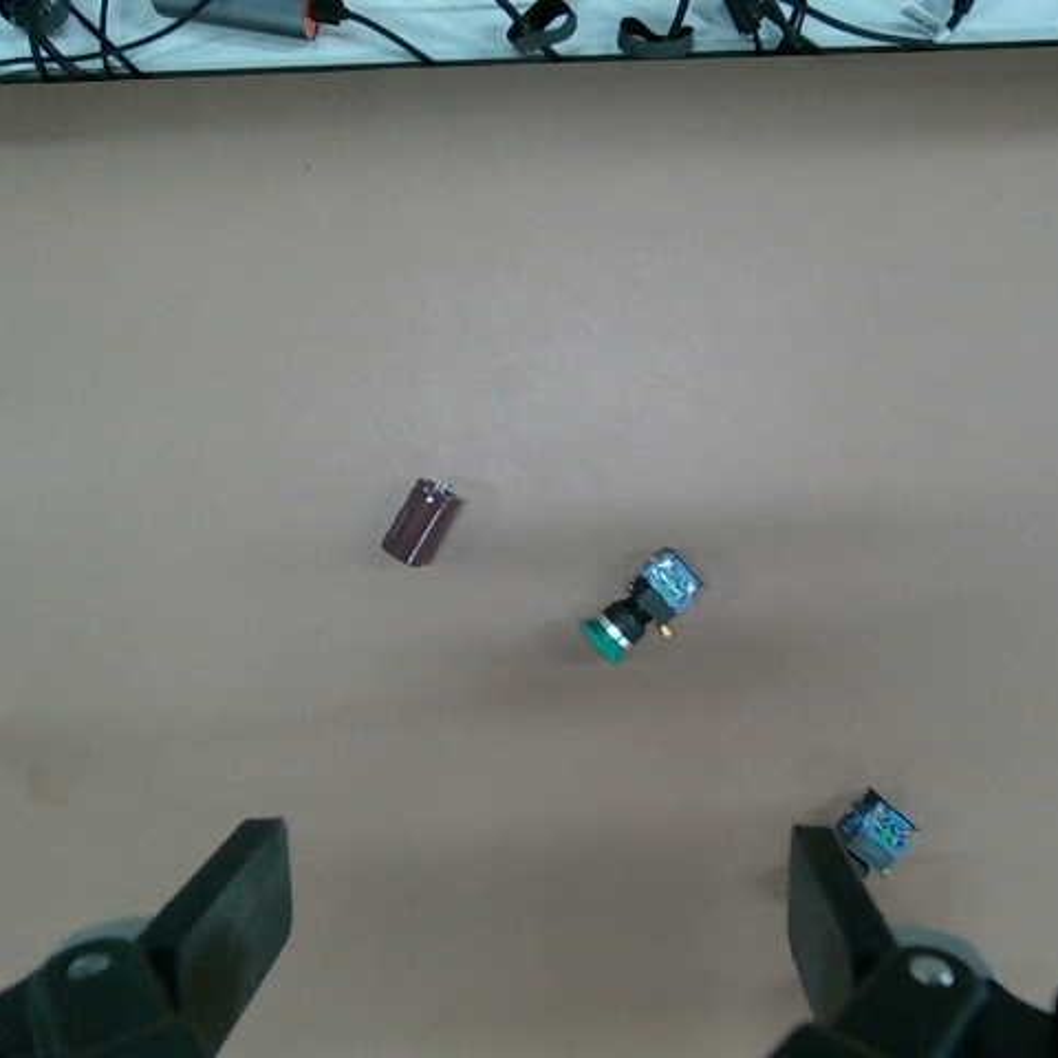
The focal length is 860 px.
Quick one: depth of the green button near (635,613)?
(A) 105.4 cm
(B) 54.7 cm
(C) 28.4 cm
B
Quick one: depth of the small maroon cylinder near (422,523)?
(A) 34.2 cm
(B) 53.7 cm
B
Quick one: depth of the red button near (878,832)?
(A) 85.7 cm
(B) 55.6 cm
B
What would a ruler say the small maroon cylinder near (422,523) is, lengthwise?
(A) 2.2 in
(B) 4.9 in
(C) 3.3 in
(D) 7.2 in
A
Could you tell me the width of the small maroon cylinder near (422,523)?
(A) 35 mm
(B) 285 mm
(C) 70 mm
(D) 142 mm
A
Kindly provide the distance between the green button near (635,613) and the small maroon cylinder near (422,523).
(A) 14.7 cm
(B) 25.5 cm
A
